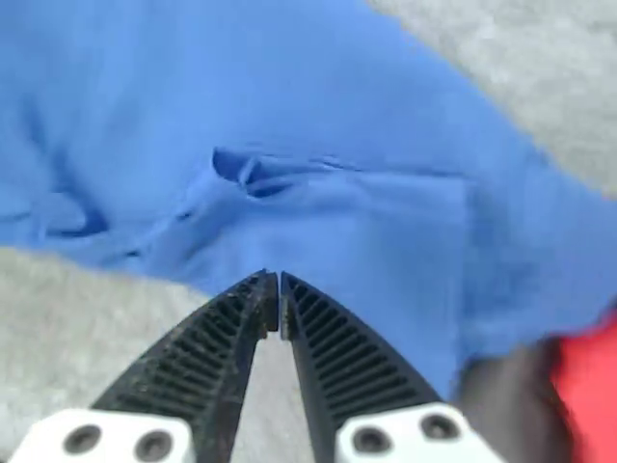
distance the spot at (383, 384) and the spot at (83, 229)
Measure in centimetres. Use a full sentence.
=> distance from the spot at (383, 384) to the spot at (83, 229) is roughly 14.4 centimetres
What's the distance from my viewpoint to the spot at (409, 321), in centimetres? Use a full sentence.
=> The z-distance from the camera to the spot at (409, 321) is 18.6 centimetres.
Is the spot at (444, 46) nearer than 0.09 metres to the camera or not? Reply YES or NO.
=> NO.
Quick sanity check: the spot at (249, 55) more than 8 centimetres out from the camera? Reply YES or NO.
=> YES.
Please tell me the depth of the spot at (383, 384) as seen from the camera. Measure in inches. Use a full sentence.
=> In camera coordinates, the spot at (383, 384) has a depth of 3.5 inches.
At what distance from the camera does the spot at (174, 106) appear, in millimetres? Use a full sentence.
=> The spot at (174, 106) sits 157 millimetres from the camera.
